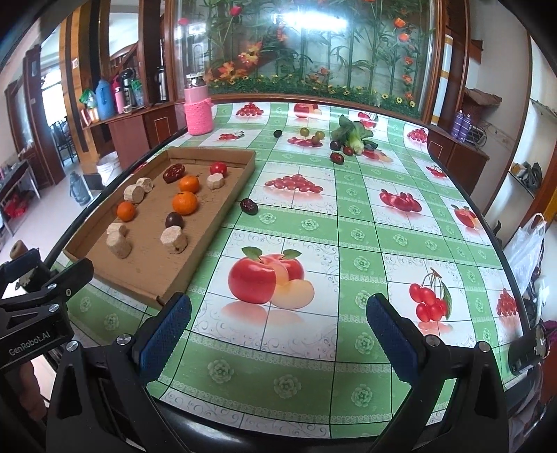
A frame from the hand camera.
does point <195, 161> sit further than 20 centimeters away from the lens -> yes
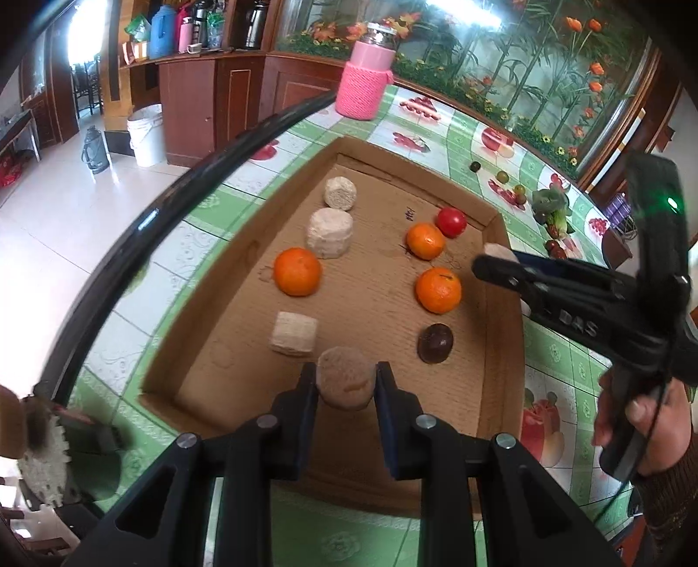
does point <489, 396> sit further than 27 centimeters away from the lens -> no
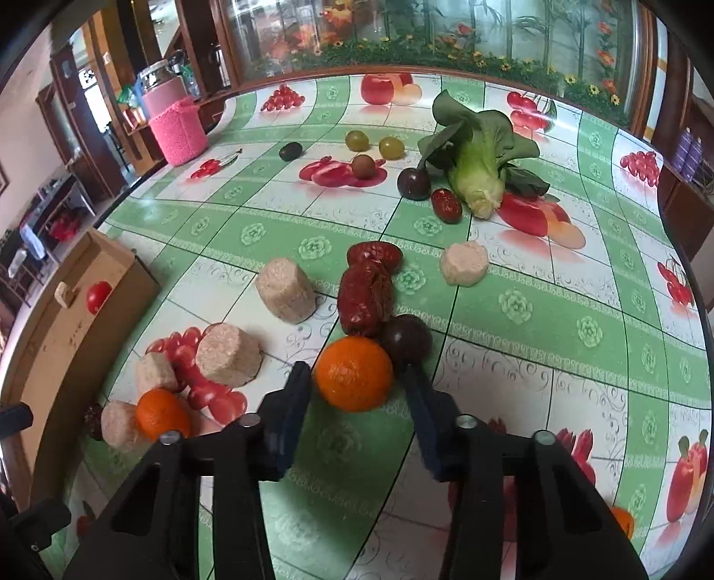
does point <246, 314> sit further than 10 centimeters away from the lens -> yes
